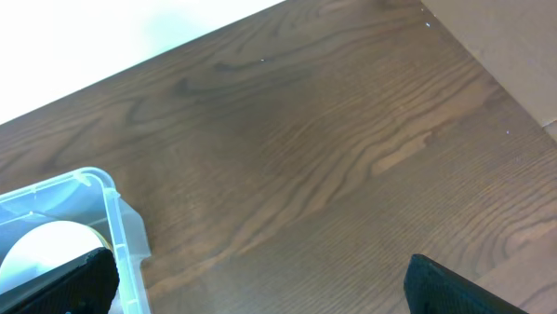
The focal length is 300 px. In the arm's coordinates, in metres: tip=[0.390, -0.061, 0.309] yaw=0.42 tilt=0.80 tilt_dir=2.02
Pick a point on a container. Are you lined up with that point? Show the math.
Container: pixel (76, 197)
Spot straight below the gripper: (263, 282)
Error right in the picture ≈ -0.198 m
Error up in the picture ≈ 0.082 m
Picture right, in the arm's axes = (cos(yaw), sin(yaw)) = (cos(0.42), sin(0.42)) = (0.913, 0.408)
Picture up, in the arm's axes = (-sin(yaw), cos(yaw)) = (-0.408, 0.913)
Move = error right · picture right + error up · picture up = -0.198 · (0.913, 0.408) + 0.082 · (-0.408, 0.913) = (-0.214, -0.006) m
New position = tip + move = (0.390, -0.061) + (-0.214, -0.006) = (0.176, -0.067) m
Distance to move = √((-0.214)² + (-0.006)²) = 0.214 m
Lined up (within 0.02 m)? 0.214 ≥ 0.02, so no
